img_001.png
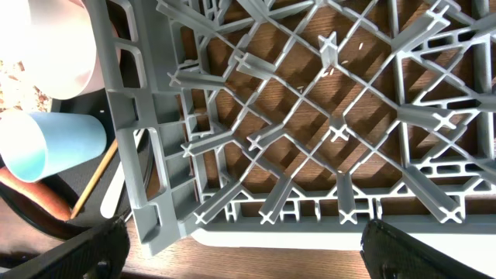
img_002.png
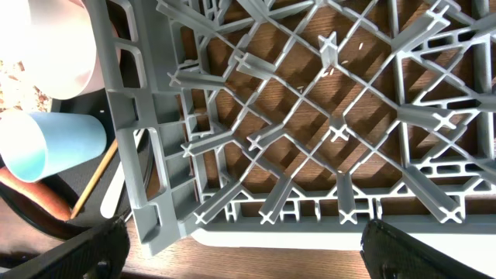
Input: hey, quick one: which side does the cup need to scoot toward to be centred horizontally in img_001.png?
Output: Right
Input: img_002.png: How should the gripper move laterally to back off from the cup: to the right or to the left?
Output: Right
